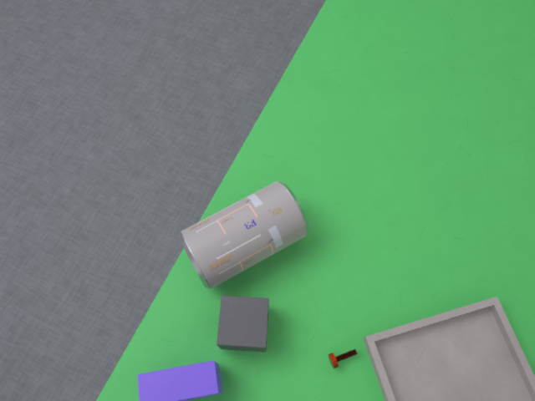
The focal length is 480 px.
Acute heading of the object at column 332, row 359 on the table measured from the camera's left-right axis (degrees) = 20
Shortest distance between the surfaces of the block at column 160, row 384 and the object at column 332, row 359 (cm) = 10.9
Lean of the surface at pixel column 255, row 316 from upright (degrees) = 90
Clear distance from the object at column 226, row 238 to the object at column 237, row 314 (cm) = 1.5
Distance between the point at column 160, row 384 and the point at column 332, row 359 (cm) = 16.5
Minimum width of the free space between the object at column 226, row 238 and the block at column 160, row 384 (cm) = 7.0
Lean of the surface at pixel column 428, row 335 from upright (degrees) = 90
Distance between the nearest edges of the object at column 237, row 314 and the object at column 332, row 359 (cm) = 6.2
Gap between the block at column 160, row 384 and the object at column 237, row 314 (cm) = 1.4
